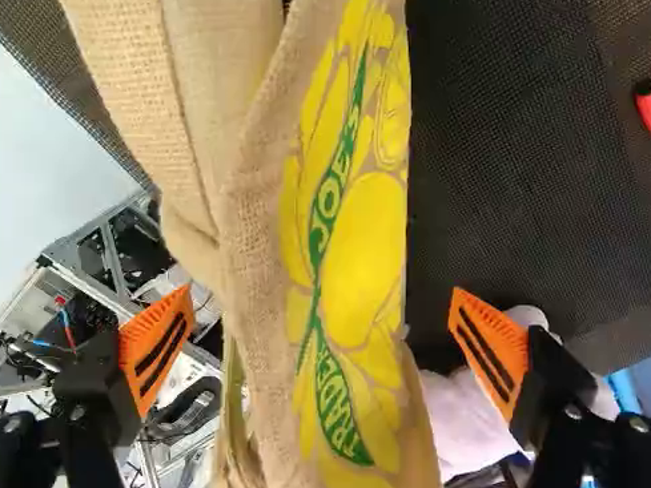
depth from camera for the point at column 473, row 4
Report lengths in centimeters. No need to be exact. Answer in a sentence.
The distance between the lens and the point at column 473, row 4 is 30 centimeters.
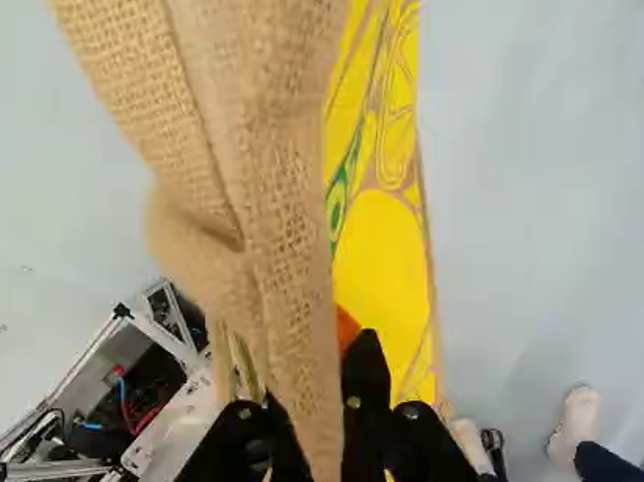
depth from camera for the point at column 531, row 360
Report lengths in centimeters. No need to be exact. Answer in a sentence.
The distance between the lens and the point at column 531, row 360 is 123 centimeters.
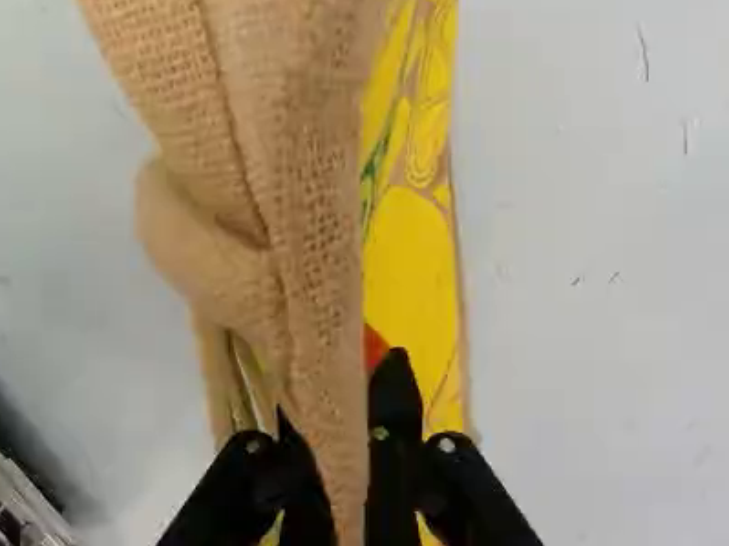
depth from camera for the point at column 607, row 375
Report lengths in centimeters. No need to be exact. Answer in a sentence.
The distance between the lens and the point at column 607, row 375 is 48 centimeters.
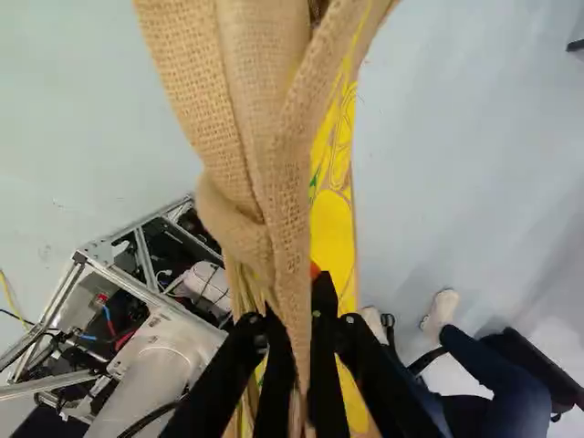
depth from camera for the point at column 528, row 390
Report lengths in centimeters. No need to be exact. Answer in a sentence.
The distance between the lens and the point at column 528, row 390 is 64 centimeters.
